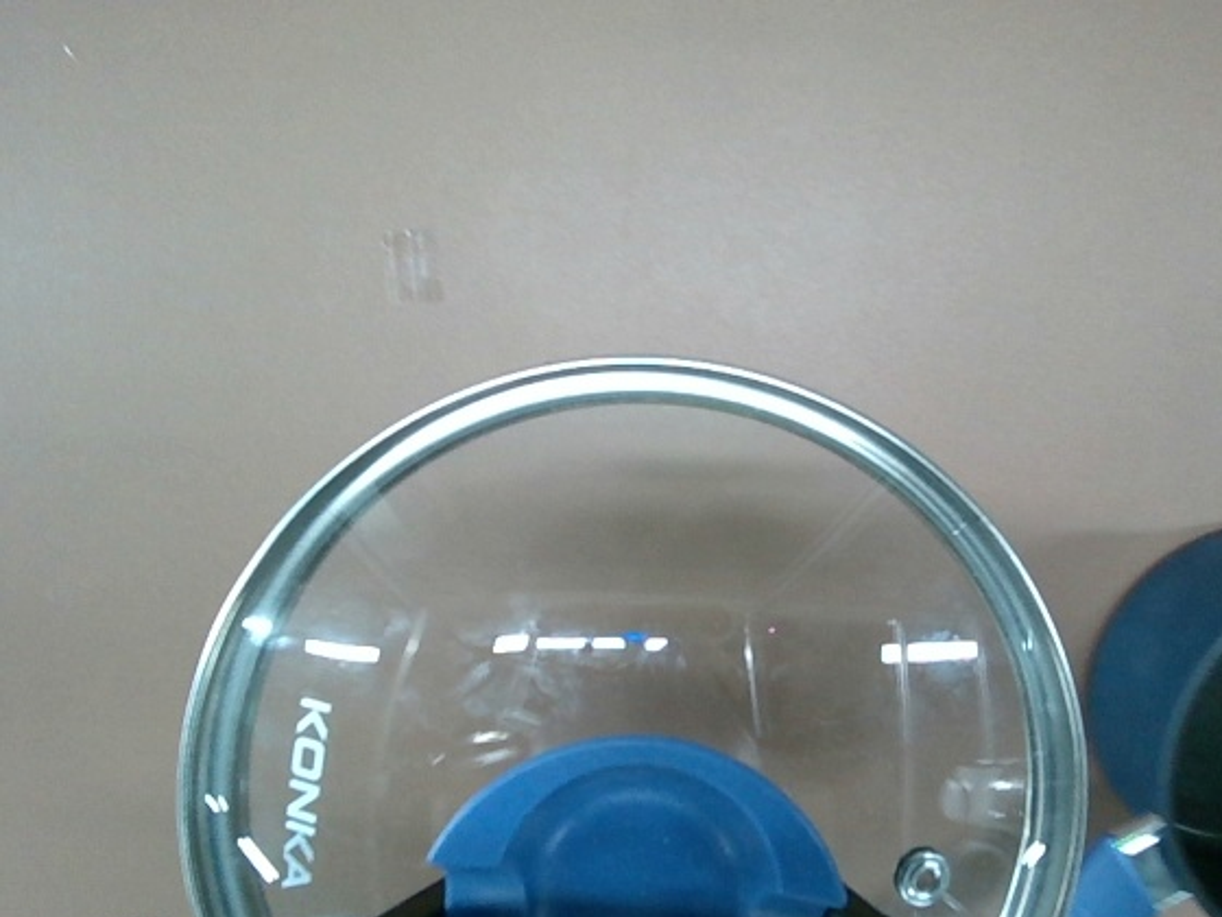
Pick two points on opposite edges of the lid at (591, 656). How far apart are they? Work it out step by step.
Real size: about 19.9 cm
Endpoints: (204, 653), (1064, 660)
Size in pixels = sqrt((1064 - 204)^2 + (660 - 653)^2) = 860 px
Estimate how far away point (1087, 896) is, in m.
0.312
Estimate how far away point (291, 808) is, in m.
0.263
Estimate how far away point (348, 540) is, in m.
0.364
